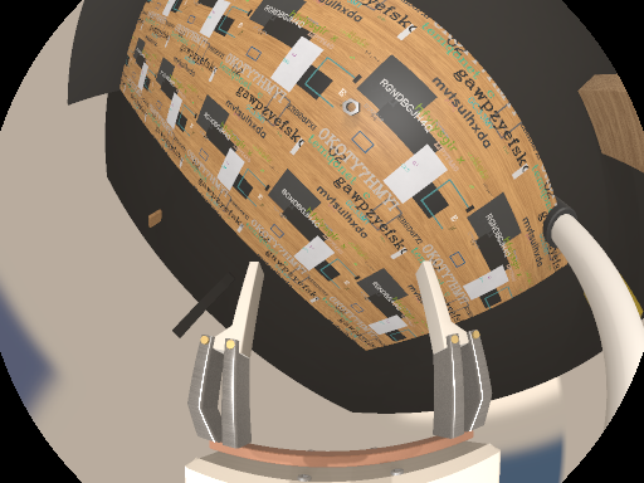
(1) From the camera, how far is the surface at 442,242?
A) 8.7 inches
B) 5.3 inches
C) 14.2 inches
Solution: C) 14.2 inches
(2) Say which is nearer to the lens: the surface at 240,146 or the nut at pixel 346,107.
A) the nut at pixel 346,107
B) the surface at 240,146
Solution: A) the nut at pixel 346,107
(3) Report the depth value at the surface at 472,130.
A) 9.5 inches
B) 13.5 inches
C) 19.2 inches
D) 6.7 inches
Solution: A) 9.5 inches
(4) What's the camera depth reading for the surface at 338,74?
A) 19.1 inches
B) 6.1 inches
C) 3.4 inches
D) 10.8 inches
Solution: D) 10.8 inches
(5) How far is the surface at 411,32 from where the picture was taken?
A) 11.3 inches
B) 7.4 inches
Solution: B) 7.4 inches
